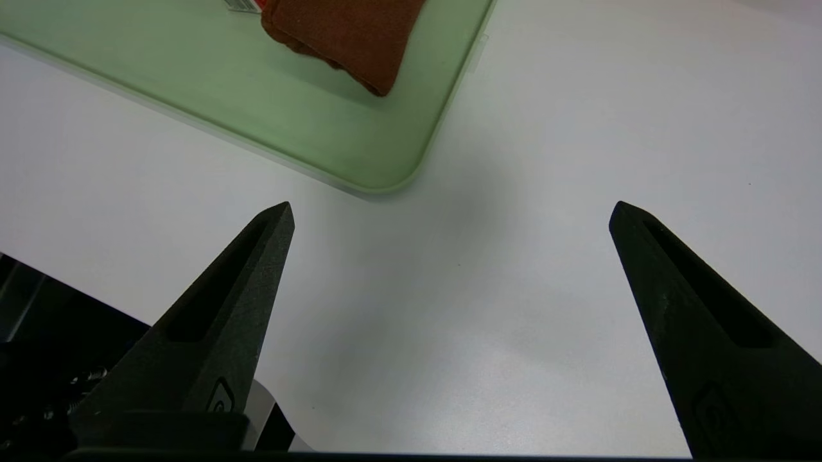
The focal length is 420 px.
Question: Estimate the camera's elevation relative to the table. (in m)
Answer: The camera is at 0.280 m.

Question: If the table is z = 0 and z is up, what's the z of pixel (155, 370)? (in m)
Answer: Its height is 0.215 m.

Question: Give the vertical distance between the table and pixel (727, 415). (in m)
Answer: Its height is 0.207 m.

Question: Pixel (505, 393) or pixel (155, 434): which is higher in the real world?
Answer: It's pixel (155, 434).

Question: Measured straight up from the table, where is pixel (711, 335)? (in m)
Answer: It's 0.204 m up.

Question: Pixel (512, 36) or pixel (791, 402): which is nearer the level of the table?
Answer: It's pixel (512, 36).

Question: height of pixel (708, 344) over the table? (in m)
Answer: It's 0.203 m up.

